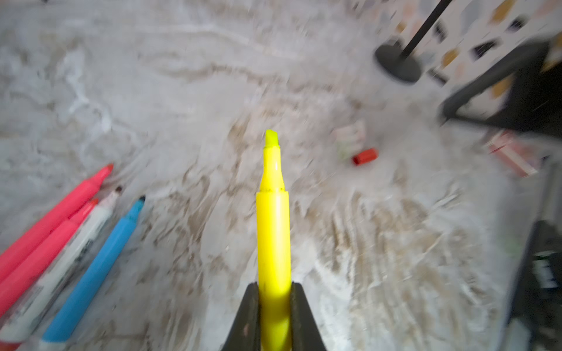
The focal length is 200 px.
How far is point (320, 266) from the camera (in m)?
0.22
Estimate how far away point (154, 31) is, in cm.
31.6
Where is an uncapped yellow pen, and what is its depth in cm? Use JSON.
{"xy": [273, 228], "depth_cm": 8.4}
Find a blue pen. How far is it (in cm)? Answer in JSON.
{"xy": [99, 259], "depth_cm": 16.8}
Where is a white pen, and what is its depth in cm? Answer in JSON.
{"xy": [70, 252], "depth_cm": 16.4}
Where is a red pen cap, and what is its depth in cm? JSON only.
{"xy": [364, 156], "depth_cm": 29.4}
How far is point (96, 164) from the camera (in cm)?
21.0
